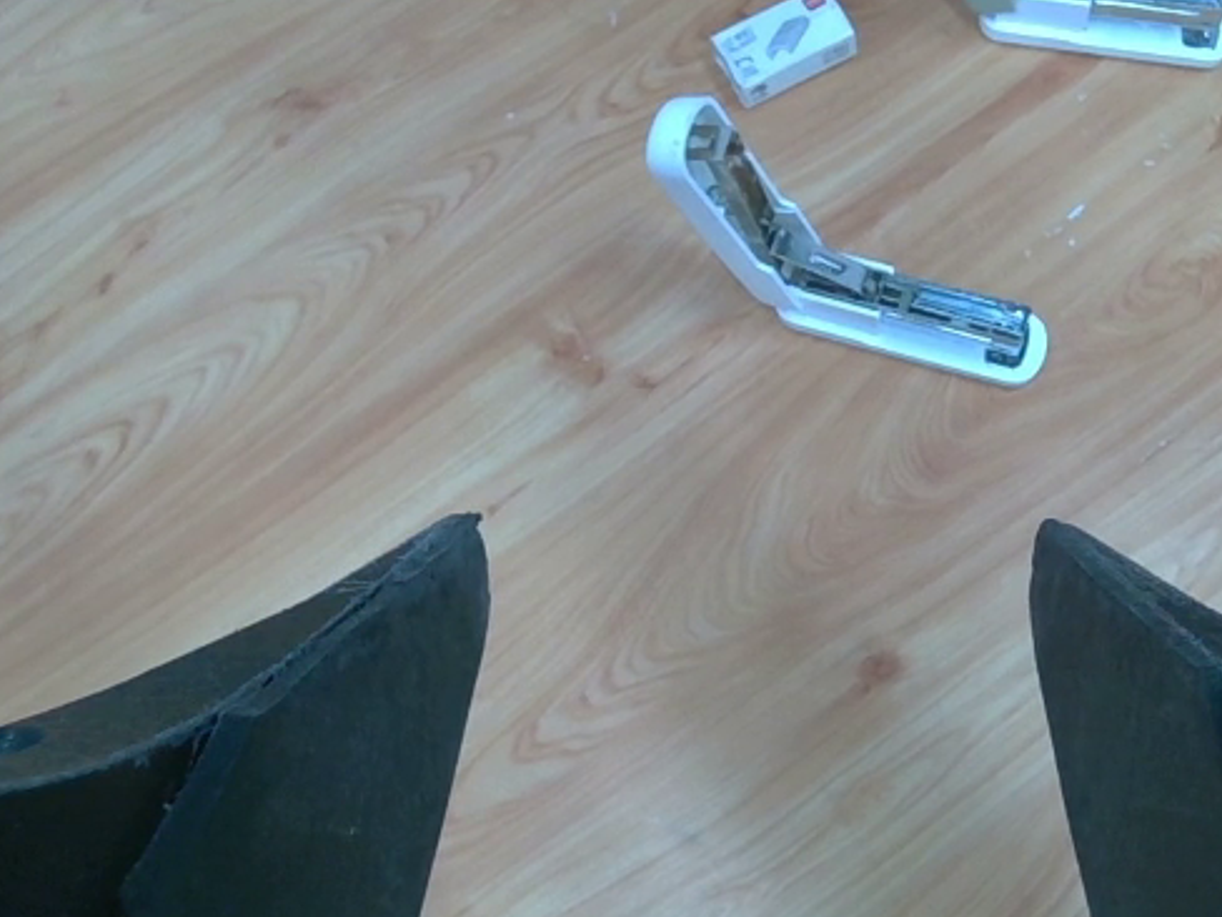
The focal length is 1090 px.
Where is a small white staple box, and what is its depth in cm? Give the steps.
Position in the image: (787, 41)
Edges: (727, 74), (844, 16)
Apparent span = sqrt((844 - 727)^2 + (74 - 16)^2) = 131 px
Real span ≈ 5.5 cm
Distance = focal length * real span / apparent span = 1090 * 5.5 / 131 = 45.8 cm
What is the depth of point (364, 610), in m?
0.104
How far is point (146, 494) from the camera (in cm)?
43.1
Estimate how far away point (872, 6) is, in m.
0.474
